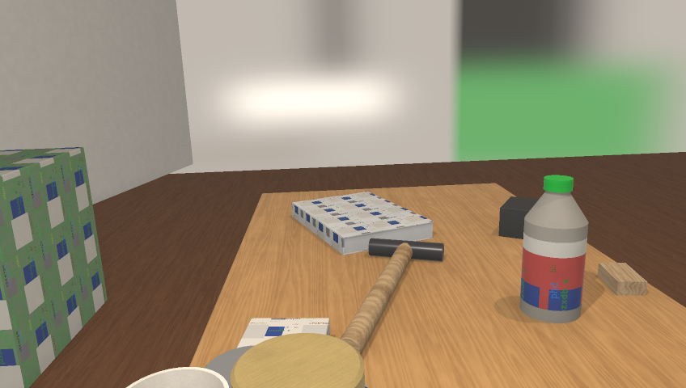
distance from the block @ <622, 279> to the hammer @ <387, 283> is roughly 29 cm
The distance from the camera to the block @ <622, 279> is 64 cm.
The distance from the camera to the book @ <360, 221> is 88 cm.
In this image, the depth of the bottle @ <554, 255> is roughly 56 cm.
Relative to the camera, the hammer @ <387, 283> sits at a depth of 64 cm.
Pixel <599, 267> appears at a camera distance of 69 cm.
